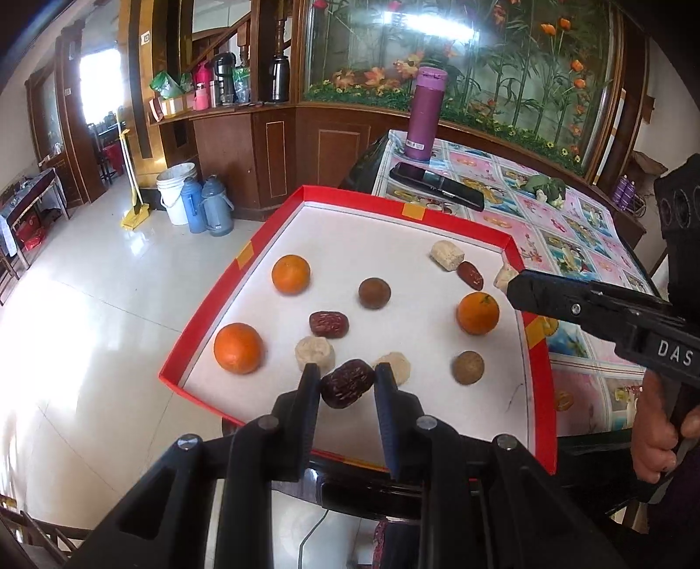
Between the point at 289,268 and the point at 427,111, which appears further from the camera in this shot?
the point at 427,111

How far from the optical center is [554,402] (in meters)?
0.140

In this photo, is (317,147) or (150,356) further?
(317,147)

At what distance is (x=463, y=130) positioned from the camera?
107.8 centimetres

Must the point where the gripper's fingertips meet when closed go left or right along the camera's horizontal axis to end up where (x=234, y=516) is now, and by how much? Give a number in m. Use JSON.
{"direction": "left", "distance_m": 0.024}

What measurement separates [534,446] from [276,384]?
0.624 feet

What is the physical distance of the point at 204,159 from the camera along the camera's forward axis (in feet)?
4.348

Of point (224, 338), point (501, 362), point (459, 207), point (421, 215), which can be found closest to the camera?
point (224, 338)

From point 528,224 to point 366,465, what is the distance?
0.468 meters

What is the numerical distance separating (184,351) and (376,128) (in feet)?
4.663

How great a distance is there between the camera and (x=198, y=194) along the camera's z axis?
1.342 m

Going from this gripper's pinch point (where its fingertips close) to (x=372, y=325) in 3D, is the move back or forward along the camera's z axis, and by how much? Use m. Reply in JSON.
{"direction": "forward", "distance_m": 0.074}

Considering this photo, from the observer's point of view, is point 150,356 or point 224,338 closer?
point 224,338

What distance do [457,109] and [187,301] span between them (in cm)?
173.1

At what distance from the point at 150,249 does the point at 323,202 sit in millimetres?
1697

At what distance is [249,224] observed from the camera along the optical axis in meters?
1.605

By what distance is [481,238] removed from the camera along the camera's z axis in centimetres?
28.7

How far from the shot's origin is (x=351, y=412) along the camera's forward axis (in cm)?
16.0

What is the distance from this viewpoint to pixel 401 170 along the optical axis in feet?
1.398

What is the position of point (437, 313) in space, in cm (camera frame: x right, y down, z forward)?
(7.7, 1.0, 21.7)

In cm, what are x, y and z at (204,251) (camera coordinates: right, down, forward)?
(-83.5, -29.4, 141.3)

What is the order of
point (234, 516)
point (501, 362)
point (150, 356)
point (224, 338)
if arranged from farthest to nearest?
point (150, 356) → point (501, 362) → point (224, 338) → point (234, 516)

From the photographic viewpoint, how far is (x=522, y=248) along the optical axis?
1.108ft

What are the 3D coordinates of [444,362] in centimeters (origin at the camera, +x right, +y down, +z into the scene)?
(7.3, 4.5, 18.7)

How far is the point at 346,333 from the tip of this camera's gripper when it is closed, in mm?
68

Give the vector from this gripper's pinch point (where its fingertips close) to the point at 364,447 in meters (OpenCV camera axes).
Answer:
(0.011, 0.053, 0.016)

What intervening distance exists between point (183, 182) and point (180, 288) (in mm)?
694
